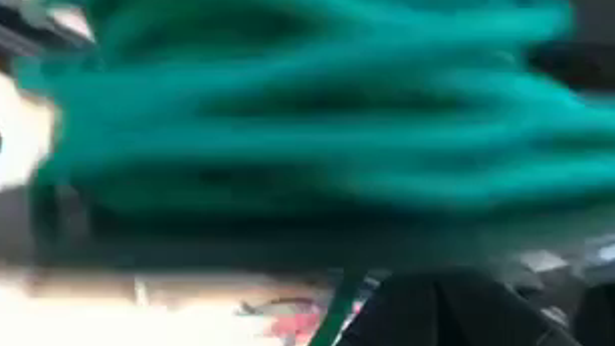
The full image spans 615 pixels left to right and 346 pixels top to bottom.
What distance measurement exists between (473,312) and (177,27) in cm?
4.8

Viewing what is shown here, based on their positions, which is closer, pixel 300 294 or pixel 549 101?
pixel 549 101

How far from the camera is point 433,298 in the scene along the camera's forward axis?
3.35 inches

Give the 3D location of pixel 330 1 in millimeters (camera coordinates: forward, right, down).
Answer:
(66, 2, -17)

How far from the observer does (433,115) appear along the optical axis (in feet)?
0.22

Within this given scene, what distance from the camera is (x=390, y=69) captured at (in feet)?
0.22

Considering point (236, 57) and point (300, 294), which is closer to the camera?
point (236, 57)

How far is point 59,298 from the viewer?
1.039ft

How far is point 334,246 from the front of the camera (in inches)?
2.62

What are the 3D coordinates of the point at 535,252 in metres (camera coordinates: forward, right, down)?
(0.065, 0.023, 0.008)

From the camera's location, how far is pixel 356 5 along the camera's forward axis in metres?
0.07

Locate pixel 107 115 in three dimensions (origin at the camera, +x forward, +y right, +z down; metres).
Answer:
(0.069, -0.020, -0.006)

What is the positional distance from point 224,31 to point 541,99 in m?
0.04

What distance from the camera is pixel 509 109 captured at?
0.222ft

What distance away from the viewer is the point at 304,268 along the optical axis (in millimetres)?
66

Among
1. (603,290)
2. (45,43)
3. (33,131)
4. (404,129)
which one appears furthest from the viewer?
(45,43)

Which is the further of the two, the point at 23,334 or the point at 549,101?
the point at 23,334

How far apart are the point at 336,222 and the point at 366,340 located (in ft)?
0.05

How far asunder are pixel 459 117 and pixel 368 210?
14 millimetres

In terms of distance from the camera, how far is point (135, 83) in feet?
0.22

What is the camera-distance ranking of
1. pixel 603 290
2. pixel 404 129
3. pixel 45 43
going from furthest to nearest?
pixel 45 43 → pixel 603 290 → pixel 404 129
